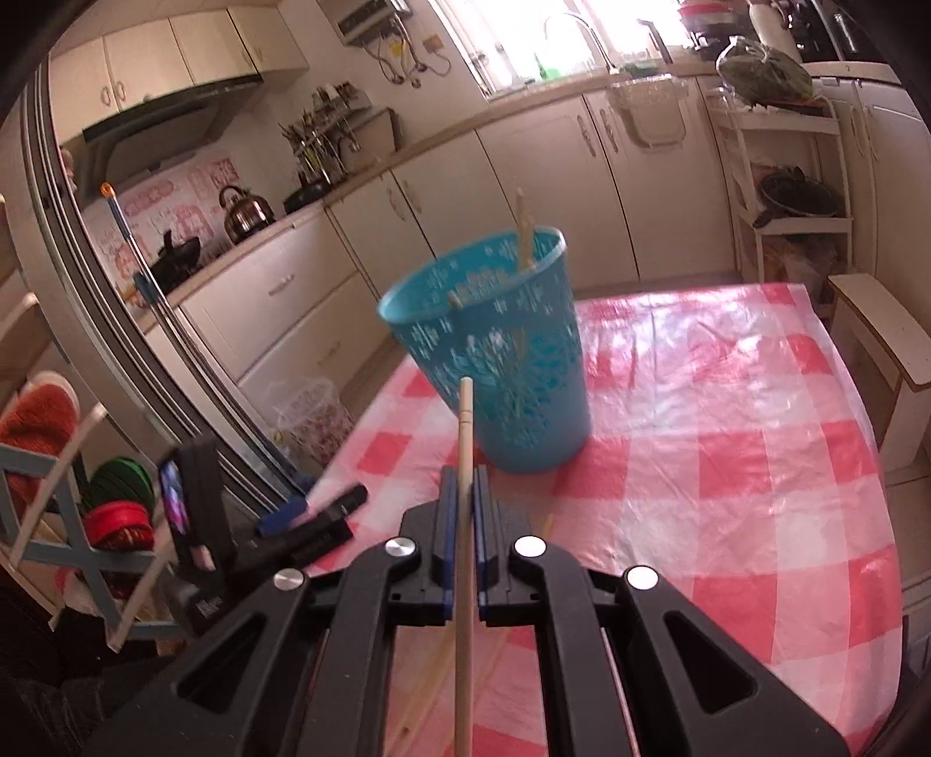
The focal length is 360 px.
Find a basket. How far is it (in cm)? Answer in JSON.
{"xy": [512, 335], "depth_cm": 19.6}
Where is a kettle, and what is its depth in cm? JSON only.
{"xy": [250, 213], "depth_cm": 121.7}
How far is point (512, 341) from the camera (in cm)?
19.8
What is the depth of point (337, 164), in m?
1.541
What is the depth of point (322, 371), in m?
1.323
